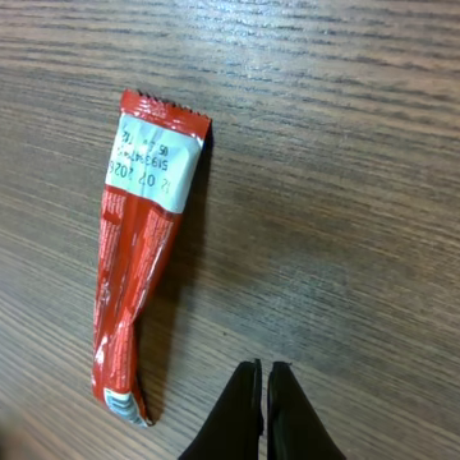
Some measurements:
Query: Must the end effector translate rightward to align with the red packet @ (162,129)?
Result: no
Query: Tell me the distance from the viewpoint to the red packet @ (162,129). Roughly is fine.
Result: around 129 millimetres
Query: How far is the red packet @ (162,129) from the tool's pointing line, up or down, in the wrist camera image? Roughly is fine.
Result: 46 millimetres up
